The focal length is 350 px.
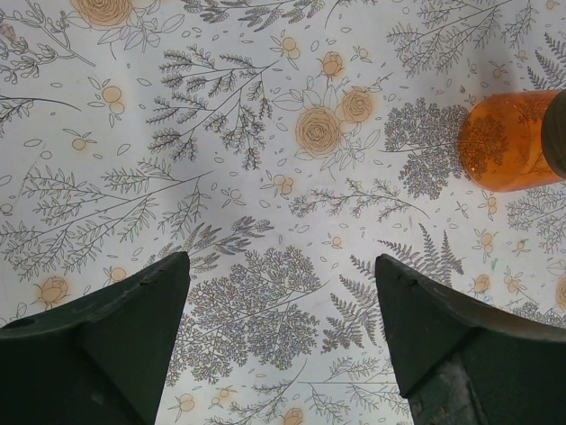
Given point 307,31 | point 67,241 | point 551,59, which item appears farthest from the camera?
point 551,59

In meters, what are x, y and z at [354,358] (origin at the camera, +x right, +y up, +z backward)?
(0.065, -0.132, -0.313)

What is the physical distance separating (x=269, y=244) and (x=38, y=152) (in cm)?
17.8

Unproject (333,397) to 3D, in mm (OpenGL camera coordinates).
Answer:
(45, -166, -311)

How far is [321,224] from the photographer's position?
0.30 metres

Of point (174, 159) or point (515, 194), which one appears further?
point (515, 194)

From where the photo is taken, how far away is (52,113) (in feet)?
0.80

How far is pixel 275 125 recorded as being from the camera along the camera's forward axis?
0.28 meters

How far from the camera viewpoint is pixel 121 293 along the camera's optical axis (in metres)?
0.10

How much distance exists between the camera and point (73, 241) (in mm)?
252

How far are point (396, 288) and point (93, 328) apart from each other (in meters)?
0.09

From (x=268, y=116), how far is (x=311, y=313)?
0.17 metres

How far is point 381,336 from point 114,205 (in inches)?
9.89

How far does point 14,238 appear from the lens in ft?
0.80

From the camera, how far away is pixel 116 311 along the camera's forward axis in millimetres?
86

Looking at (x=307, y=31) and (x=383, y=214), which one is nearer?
(x=307, y=31)

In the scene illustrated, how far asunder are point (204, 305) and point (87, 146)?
14.6 centimetres

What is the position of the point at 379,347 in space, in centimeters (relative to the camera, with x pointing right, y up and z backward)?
(8.8, -12.3, -31.8)

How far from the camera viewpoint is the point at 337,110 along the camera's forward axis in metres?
0.29

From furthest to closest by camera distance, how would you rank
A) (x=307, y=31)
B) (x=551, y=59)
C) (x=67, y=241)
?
1. (x=551, y=59)
2. (x=307, y=31)
3. (x=67, y=241)

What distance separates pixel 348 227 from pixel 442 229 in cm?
9.4

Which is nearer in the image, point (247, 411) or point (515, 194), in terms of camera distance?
point (247, 411)

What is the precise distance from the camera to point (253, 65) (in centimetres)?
27.2
